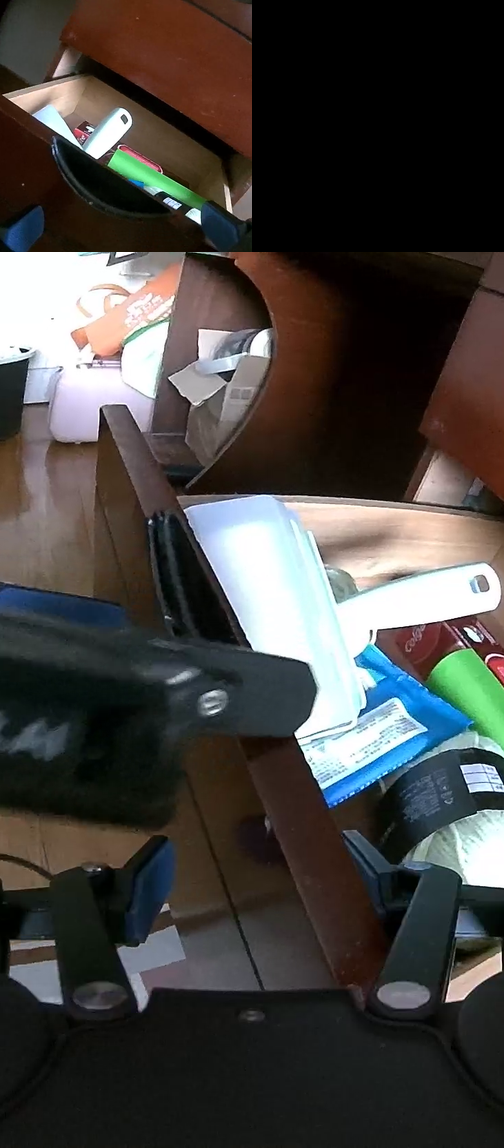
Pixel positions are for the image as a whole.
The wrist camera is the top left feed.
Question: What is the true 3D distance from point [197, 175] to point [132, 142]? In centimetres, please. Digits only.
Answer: 13.2

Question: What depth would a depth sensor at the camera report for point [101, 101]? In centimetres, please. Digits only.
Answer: 48.6

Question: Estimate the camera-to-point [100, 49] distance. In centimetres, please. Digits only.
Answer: 37.5

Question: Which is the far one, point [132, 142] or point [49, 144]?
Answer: point [132, 142]

